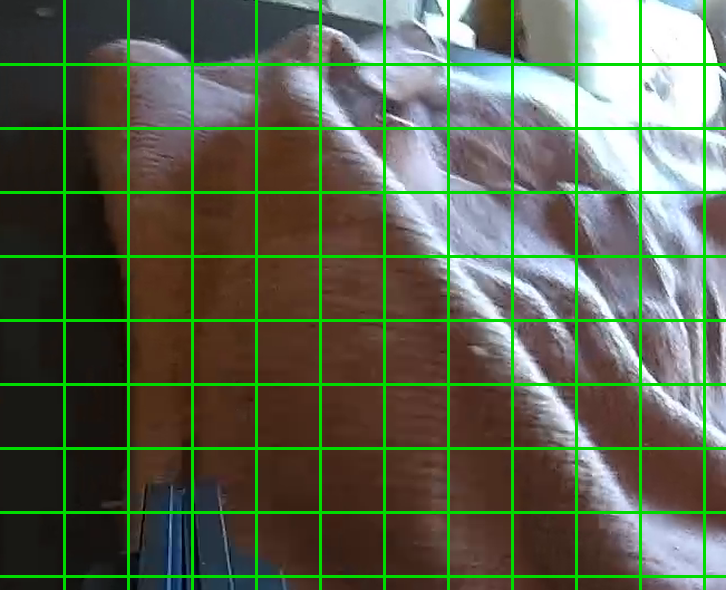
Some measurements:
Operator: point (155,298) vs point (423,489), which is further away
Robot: point (155,298)
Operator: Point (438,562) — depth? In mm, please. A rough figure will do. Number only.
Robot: 120
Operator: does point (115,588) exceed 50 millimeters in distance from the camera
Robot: yes
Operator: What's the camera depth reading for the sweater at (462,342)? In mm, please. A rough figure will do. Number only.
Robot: 138
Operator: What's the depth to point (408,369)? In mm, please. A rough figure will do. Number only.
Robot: 135
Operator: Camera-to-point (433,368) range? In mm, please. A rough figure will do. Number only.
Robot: 135
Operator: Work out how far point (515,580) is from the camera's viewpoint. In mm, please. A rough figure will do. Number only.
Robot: 123
